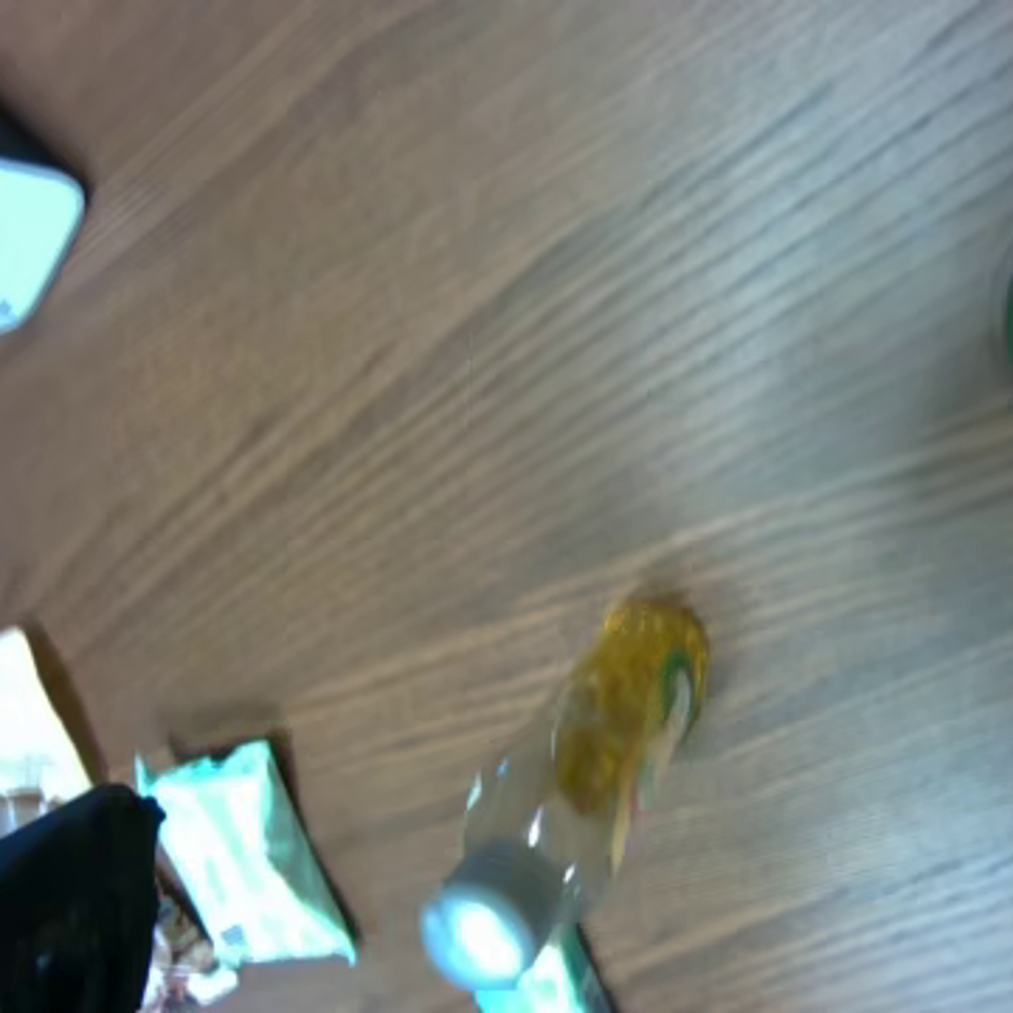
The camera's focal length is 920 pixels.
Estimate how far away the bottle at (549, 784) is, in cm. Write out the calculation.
Physical size ≈ 4.4 cm
Edges: (495, 757), (628, 825)
Size in the image = sqrt((628 - 495)^2 + (825 - 757)^2) = 149 px
Distance from the camera = focal length * physical size / size in the image = 920 * 4.4 / 149 = 27.2 cm
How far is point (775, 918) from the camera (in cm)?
38.8
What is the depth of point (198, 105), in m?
0.370
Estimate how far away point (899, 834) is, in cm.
36.1
